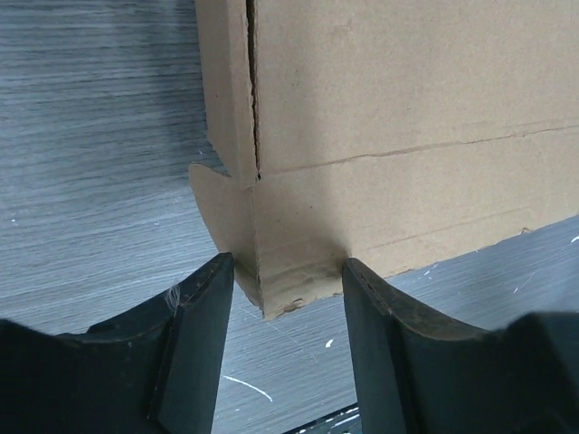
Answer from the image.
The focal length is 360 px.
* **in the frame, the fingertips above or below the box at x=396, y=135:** below
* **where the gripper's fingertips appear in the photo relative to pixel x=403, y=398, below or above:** above
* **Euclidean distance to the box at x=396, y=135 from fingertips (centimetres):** 6.6
